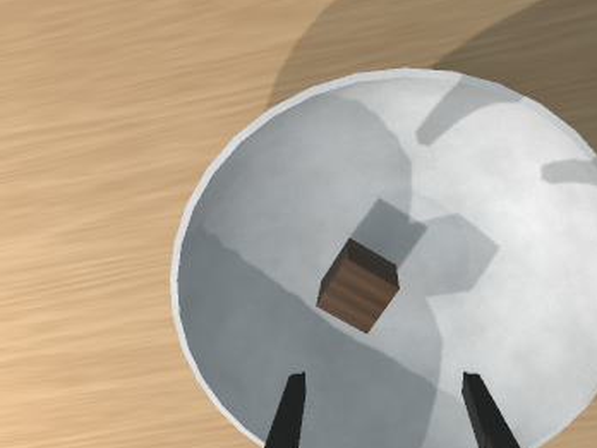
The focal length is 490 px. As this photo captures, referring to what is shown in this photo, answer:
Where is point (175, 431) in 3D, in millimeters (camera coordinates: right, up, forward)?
(-78, -134, 319)

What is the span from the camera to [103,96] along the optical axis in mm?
256

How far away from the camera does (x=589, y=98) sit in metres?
0.222

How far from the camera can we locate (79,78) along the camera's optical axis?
0.255 metres

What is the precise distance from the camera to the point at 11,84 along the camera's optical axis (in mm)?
261

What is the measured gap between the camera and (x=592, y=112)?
8.81 inches

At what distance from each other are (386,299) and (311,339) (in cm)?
6.0

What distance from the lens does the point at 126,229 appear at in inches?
10.94

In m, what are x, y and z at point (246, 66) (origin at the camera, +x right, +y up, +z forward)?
(-0.024, 0.075, 0.242)

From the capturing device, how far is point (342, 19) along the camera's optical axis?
0.750ft

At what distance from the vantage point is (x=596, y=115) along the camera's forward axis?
22.4cm

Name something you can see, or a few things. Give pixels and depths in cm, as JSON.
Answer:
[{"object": "bowl", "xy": [464, 251], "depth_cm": 25.1}, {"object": "cube", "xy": [357, 285], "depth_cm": 23.3}]
